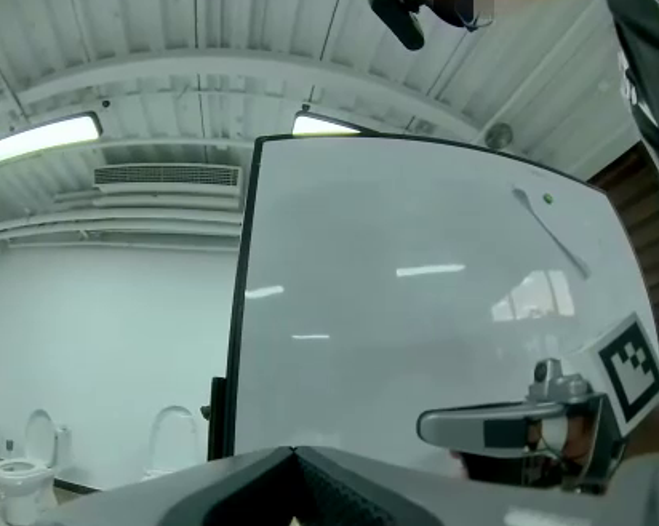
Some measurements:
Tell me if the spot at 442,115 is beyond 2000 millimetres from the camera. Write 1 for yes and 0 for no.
0
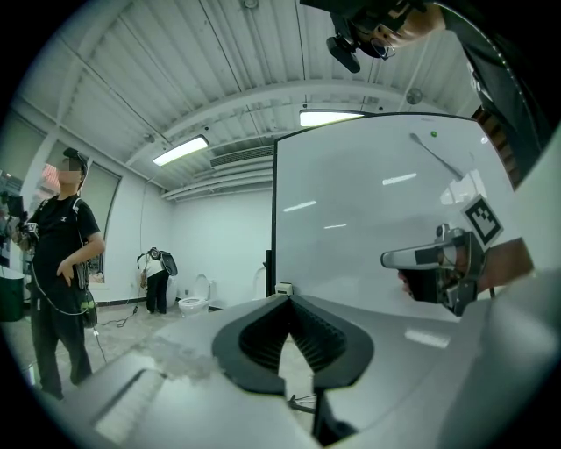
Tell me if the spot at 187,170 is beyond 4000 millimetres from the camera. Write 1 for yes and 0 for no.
0
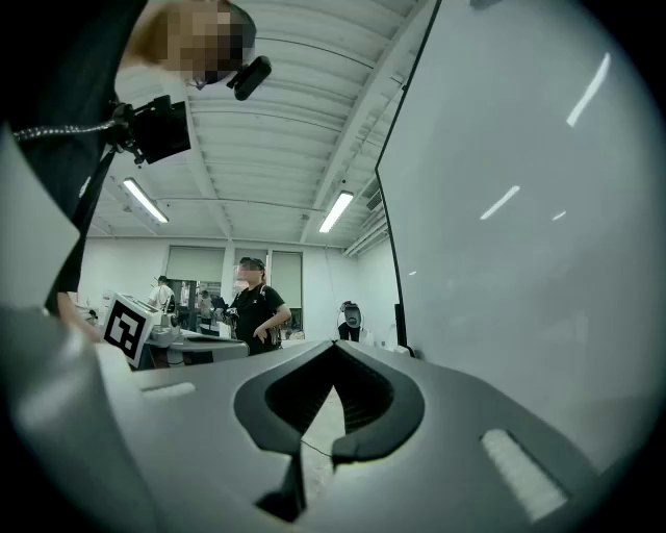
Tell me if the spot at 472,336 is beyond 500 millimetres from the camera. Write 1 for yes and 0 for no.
0
